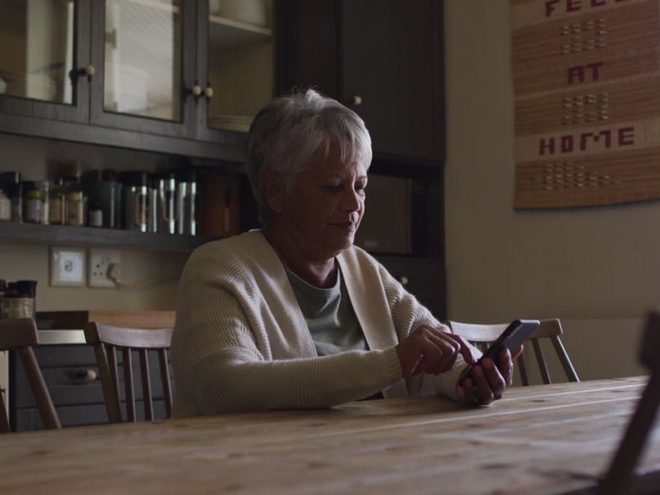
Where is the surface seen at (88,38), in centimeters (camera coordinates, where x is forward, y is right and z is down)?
(299, -72, -62)

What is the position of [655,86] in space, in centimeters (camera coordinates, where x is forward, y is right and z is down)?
(332, 108, -54)

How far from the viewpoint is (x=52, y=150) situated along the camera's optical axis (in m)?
3.21

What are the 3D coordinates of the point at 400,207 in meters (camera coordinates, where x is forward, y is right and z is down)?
(3.79, 0.27, -0.15)

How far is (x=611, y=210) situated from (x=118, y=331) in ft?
7.29

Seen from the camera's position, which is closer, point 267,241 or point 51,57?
point 267,241

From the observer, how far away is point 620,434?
44.9 inches

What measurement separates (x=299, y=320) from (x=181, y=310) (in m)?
0.21

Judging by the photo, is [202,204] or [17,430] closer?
[17,430]

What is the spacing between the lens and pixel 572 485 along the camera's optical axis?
80 centimetres

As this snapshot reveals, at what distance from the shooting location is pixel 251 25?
3525mm

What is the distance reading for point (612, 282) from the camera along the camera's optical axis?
11.3ft

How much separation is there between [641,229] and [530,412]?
2.16 meters

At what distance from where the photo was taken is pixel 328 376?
142 cm

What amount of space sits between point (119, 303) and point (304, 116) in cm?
171

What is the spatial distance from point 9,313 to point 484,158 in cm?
188

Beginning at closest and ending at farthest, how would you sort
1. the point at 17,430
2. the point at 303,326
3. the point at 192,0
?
the point at 303,326 < the point at 17,430 < the point at 192,0

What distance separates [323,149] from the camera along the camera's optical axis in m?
1.82

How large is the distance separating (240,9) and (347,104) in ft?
1.64

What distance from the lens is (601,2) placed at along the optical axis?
343 centimetres

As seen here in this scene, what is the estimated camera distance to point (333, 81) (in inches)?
140

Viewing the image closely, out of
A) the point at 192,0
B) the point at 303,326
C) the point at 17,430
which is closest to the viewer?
the point at 303,326
